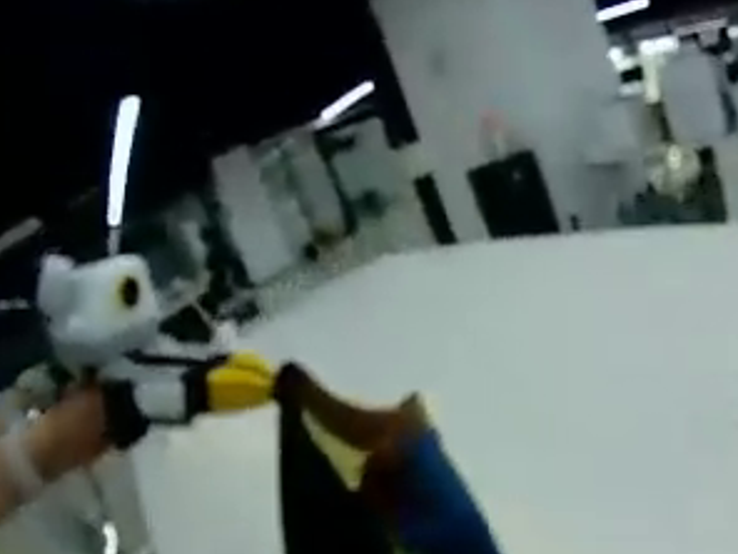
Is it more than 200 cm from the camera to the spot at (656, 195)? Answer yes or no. Yes
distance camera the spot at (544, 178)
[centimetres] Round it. Around 272 cm.
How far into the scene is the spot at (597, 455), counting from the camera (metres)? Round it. Depth: 0.48 m.
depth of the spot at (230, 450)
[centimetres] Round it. Approximately 92 cm.
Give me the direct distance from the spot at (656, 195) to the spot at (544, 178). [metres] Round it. Roughly 0.66 m.
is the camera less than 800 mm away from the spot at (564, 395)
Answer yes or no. Yes
